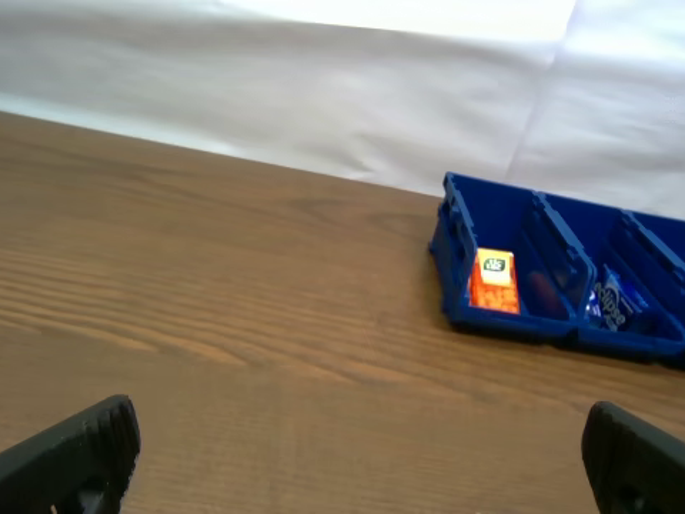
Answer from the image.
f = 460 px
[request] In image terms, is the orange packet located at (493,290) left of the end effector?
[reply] No
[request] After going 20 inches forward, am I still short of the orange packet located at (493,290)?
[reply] No
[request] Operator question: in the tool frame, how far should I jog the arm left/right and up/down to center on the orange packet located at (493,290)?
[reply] 4.0 inches to the right, then 4.8 inches down
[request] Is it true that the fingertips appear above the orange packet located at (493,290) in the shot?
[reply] No
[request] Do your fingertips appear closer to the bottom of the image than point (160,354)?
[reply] Yes
